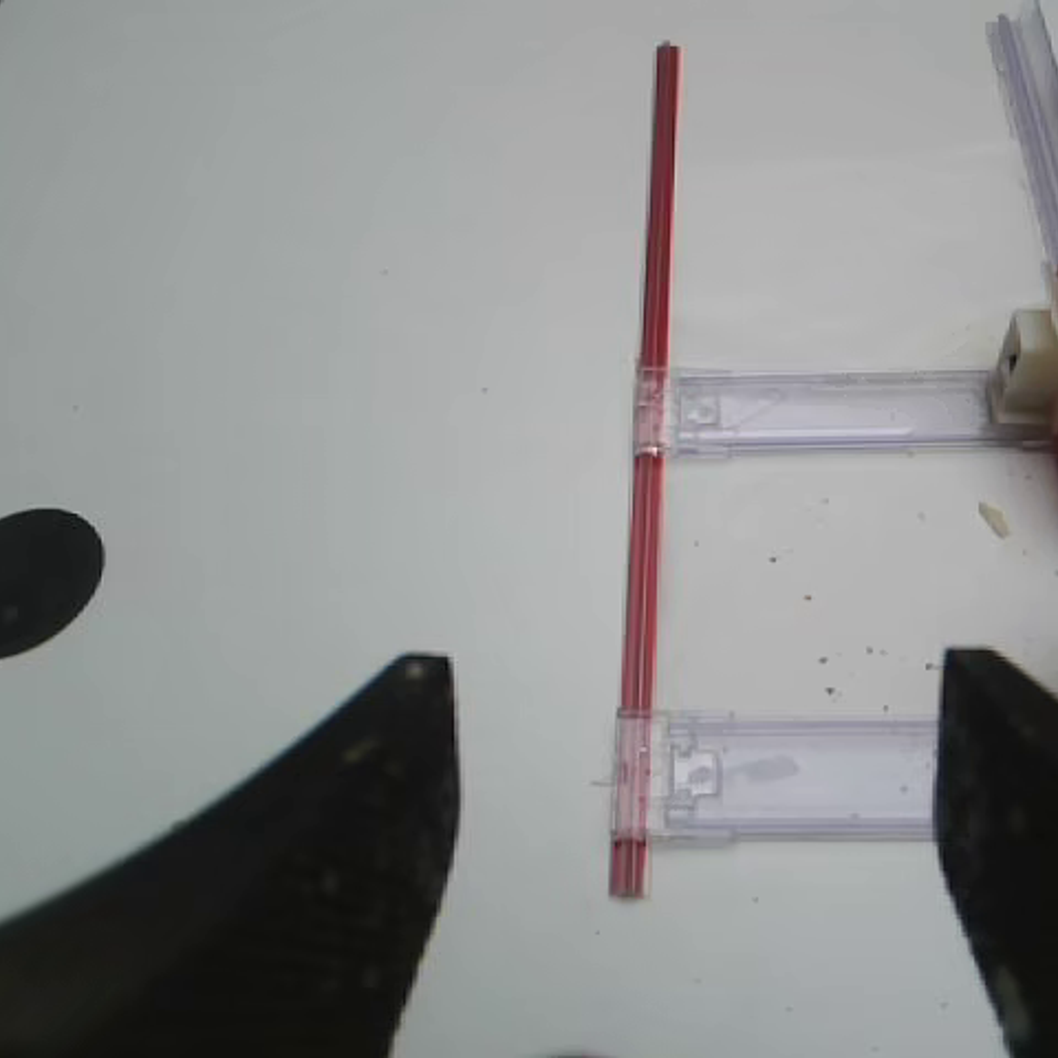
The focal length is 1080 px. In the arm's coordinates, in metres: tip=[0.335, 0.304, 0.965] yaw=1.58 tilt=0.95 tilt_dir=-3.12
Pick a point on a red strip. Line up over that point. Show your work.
Red strip: pixel (644, 441)
Spot straight below the gripper: (704, 1003)
Gap right in the image ≈ -0.018 m
Gap up in the image ≈ 0.188 m
Image right, in the arm's axes = (cos(yaw), sin(yaw)) = (cos(1.58), sin(1.58)) = (-0.009, 1.000)
Image up, in the arm's axes = (-sin(yaw), cos(yaw)) = (-1.000, -0.009)
Move = gap right × image right + gap up × image up = -0.018 × (-0.009, 1.000) + 0.188 × (-1.000, -0.009) = (-0.188, -0.020) m
Goal = tip + move = (0.335, 0.304) + (-0.188, -0.020) = (0.147, 0.284) m
Distance to move = √((-0.188)² + (-0.020)²) = 0.189 m
Lined up already (within 0.02 m)? 0.189 ≥ 0.02, so no
